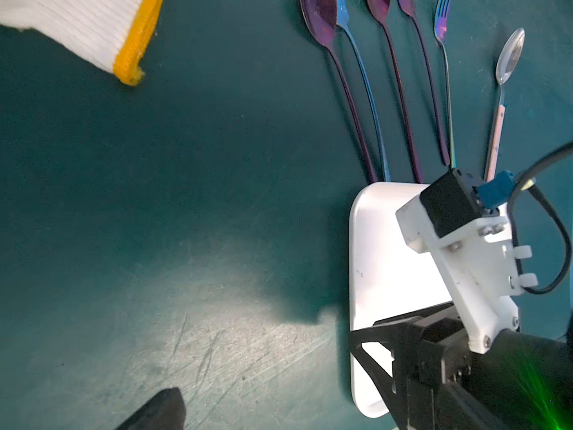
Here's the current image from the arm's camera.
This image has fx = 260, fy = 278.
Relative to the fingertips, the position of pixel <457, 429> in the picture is lower.
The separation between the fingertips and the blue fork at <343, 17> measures 11 inches.
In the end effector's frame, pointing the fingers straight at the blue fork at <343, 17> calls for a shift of 1 inch right and 6 inches up.
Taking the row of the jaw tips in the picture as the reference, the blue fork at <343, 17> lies above it.
